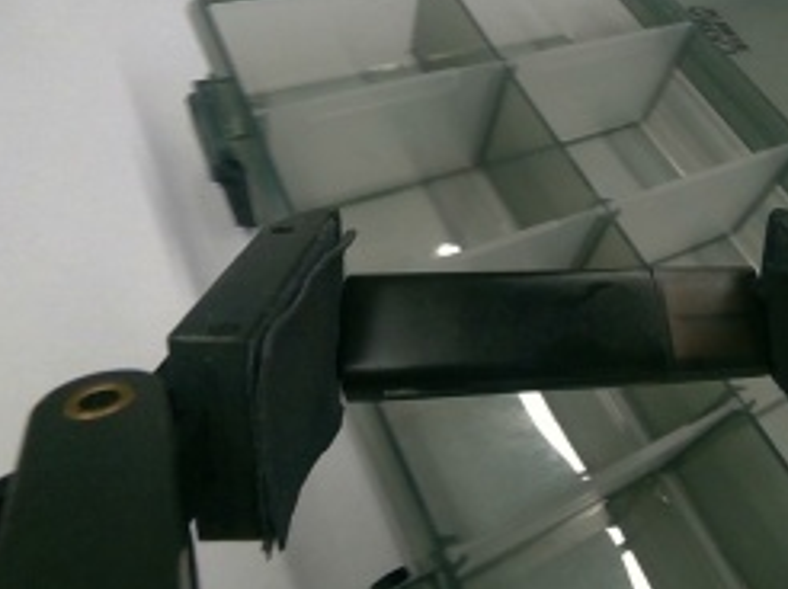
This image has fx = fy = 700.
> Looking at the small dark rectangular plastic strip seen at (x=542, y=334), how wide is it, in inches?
0.6 inches
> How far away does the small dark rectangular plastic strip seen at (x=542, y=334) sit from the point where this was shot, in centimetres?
8.5 centimetres
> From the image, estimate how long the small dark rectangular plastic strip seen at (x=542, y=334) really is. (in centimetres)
5.3 centimetres
